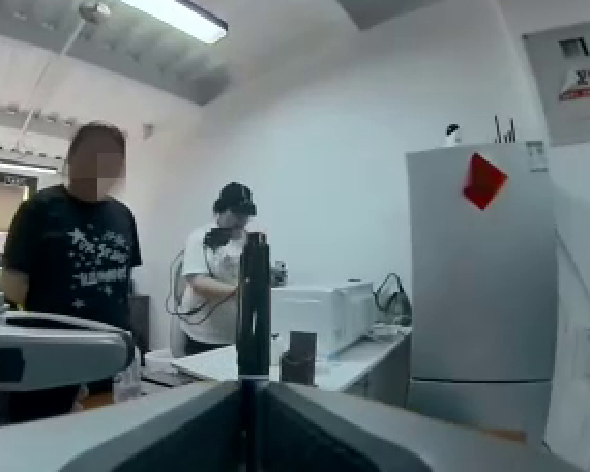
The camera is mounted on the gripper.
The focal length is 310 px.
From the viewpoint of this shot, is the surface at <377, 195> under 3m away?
yes

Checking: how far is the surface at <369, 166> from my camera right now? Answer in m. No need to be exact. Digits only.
1.9

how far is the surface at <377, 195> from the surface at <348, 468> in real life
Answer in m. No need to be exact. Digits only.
1.9

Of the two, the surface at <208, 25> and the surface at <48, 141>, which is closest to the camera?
surface at <208, 25>

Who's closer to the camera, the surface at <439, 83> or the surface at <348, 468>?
surface at <348, 468>

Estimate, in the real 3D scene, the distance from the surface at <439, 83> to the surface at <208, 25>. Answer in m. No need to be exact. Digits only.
1.4

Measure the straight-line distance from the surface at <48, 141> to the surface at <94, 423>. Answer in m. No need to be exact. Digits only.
5.1

